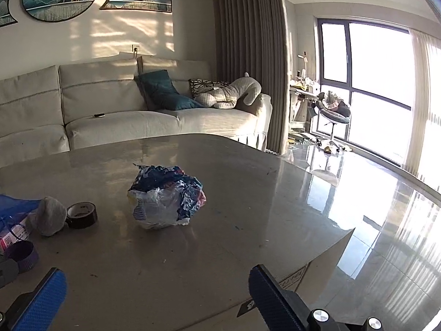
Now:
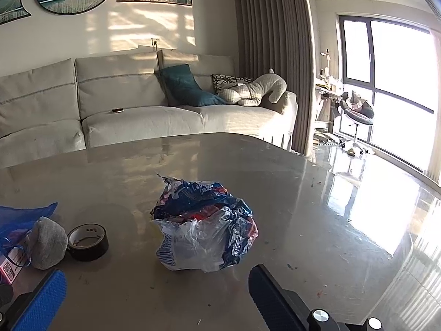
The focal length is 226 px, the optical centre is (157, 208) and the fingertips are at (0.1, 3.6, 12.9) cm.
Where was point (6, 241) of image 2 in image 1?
[10, 219]
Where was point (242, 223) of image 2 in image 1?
[192, 189]
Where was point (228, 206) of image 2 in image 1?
[183, 180]
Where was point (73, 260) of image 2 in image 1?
[70, 229]
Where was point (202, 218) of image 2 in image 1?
[164, 188]
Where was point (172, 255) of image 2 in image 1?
[143, 212]
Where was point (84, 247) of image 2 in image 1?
[79, 216]
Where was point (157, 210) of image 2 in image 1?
[133, 187]
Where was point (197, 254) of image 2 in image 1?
[160, 210]
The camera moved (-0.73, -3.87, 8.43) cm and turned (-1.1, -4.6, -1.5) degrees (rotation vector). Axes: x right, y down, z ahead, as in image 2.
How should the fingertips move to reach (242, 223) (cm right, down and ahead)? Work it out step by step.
Match in image 1: (192, 189)
Lens distortion: small
Corrected for the turn = (192, 189) rotated by (1.1, 4.6, 1.5) degrees = (211, 185)
Disparity in y = 185 − 223 = -38 px
Pixels from centre = 185 − 208 = -23 px
Depth = (focal length × move down − pixels from centre × move ahead) / disparity = (226 × (-3.87) − (-23) × 8.43) / (-38) = (-874.62 − (-193.89)) / (-38) = -680.73 / (-38) = 17.9 cm
Right of the camera ≈ 7.1 cm
Down from the camera ≈ 1.2 cm
Offset = (right, down, depth) − fingertips = (7.1, 1.2, 17.9) − (0.1, 3.6, 12.9) = (7.0, -2.4, 5.0) cm
Would the fingertips close on that exact spot? no
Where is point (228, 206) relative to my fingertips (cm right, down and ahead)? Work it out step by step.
Match in image 1: (183, 180)
Lens distortion: small
Corrected for the turn = (183, 180) rotated by (1.1, 4.6, 1.5) degrees = (202, 176)
Disparity in y = 176 − 206 = -30 px
Pixels from centre = 176 − 208 = -32 px
Depth = (focal length × move down − pixels from centre × move ahead) / disparity = (226 × (-3.87) − (-32) × 8.43) / (-30) = (-874.62 − (-269.76)) / (-30) = -604.86 / (-30) = 20.2 cm
Right of the camera ≈ 6.5 cm
Down from the camera ≈ -0.2 cm
Offset = (right, down, depth) − fingertips = (6.5, -0.2, 20.2) − (0.1, 3.6, 12.9) = (6.4, -3.8, 7.3) cm
Would the fingertips close on that exact spot? no
